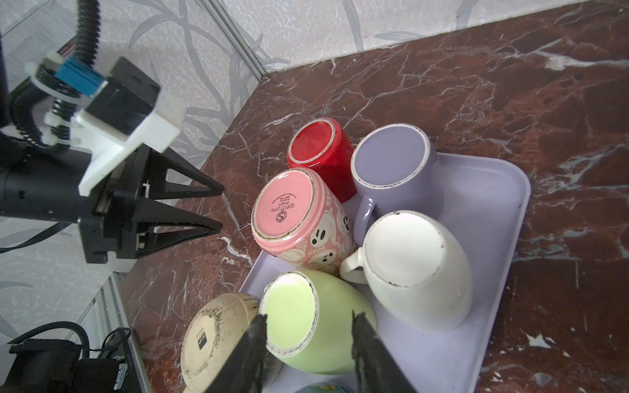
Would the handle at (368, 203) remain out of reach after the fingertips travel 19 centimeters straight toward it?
No.
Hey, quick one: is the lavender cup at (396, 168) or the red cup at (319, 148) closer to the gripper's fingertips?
The lavender cup.
